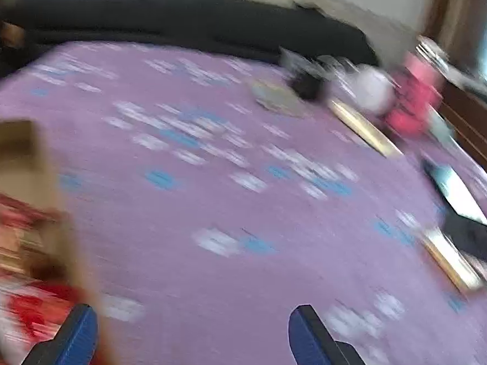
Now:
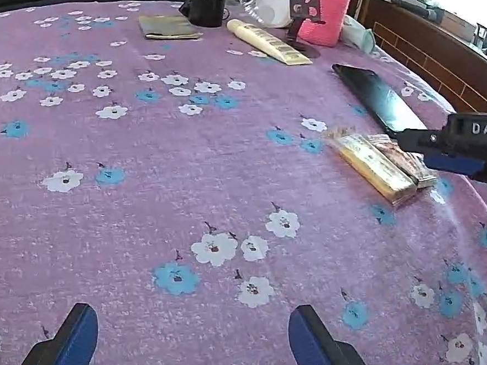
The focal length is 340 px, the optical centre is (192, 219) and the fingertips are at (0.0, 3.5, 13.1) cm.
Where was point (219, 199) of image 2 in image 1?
[345, 279]
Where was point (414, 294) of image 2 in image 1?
out of view
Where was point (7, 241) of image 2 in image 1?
[173, 291]
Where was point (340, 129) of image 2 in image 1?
[428, 226]
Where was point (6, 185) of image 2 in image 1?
[160, 234]
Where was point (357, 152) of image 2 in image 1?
[440, 248]
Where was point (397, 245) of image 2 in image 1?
[466, 331]
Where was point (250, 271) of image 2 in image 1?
[367, 343]
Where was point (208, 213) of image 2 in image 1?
[338, 290]
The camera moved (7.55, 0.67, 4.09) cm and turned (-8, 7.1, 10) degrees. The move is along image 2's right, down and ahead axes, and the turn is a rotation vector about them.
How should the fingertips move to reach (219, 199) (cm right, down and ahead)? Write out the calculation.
In image 1: (345, 279)
Lens distortion: too large to triangulate
Depth by eye ≈ 22.3 cm
Right of the camera = (x - centre x) × depth / focal length = (219 - 192) × 22.3 / 340 = 1.8 cm
Down from the camera = (y - centre y) × depth / focal length = (199 - 219) × 22.3 / 340 = -1.3 cm
From the fingertips = (right, down, depth) - fingertips = (1.8, -1.3, 22.3) - (0.0, 3.5, 13.1) = (1.8, -4.8, 9.2) cm
If I closed now, would that point be between the fingertips? no
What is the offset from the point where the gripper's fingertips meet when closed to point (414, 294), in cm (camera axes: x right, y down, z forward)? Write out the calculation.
In image 1: out of view, so can't triangulate
Depth by eye ≈ 18.1 cm
Right of the camera ≈ 14.3 cm
Down from the camera ≈ 4.9 cm
From the fingertips = (right, down, depth) - fingertips = (14.3, 4.9, 18.1) - (0.0, 3.5, 13.1) = (14.3, 1.4, 5.0) cm
If I closed now, would that point be between the fingertips? no
